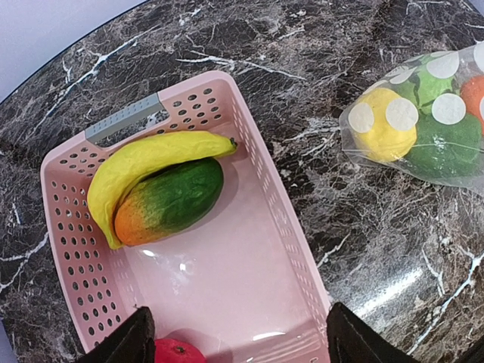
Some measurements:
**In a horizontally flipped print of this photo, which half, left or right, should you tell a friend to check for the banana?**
Right

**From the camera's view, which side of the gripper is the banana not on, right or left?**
Right

